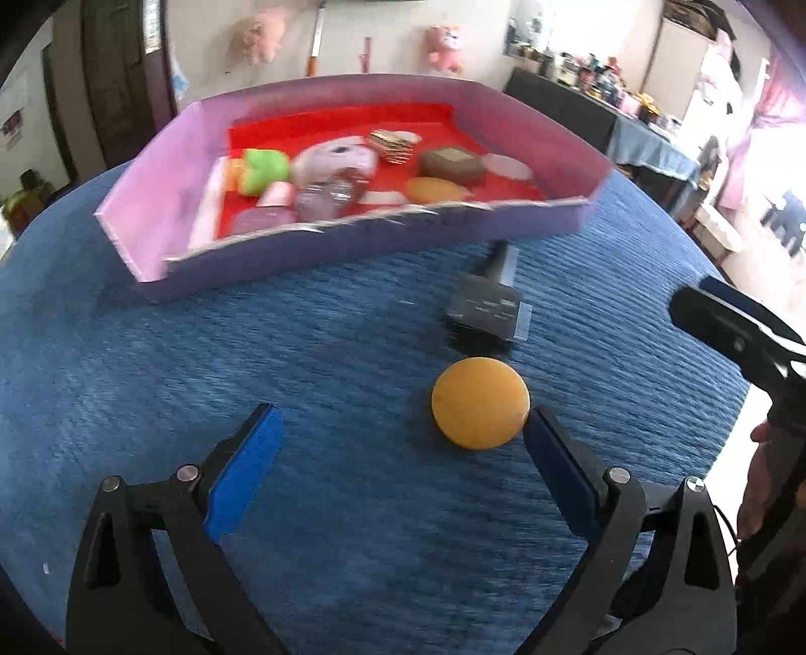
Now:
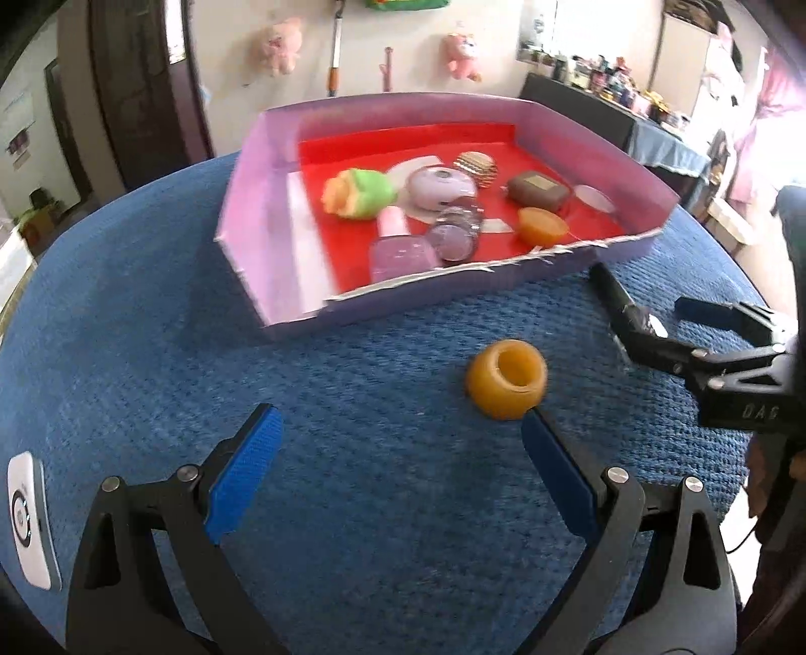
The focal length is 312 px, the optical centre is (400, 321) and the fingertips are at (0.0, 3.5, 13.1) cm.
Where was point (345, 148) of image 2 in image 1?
[273, 131]
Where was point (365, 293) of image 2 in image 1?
[197, 255]
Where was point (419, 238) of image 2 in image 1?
[281, 207]
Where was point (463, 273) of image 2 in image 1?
[287, 233]
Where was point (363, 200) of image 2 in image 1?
[253, 177]
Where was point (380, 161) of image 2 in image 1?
[303, 142]
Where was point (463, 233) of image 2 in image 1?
[326, 201]
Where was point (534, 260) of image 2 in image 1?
[376, 220]
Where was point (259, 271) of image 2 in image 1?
[150, 242]
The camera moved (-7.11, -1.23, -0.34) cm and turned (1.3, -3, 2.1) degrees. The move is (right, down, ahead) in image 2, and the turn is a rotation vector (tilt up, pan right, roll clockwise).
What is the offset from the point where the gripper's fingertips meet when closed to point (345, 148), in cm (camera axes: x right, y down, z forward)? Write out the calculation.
Same point in image 1: (273, 131)
Lens distortion: too large to triangulate
Estimated depth ≈ 26.6 cm
Right of the camera ≈ -5.3 cm
Down from the camera ≈ -16.7 cm
From the fingertips = (right, down, depth) - fingertips = (-5.3, -16.7, 26.6) - (0.0, 3.5, 13.1) = (-5.3, -20.2, 13.5) cm
Between the fingers? no
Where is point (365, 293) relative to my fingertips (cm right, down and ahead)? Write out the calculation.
Same point in image 1: (197, 255)
Lens distortion: too large to triangulate
Estimated depth ≈ 12.1 cm
Right of the camera = (x - centre x) · depth / focal length = (365 - 400) · 12.1 / 312 = -1.4 cm
Down from the camera = (y - centre y) · depth / focal length = (293 - 321) · 12.1 / 312 = -1.1 cm
From the fingertips = (right, down, depth) - fingertips = (-1.4, -1.1, 12.1) - (0.0, 3.5, 13.1) = (-1.4, -4.6, -1.0) cm
Between the fingers? no
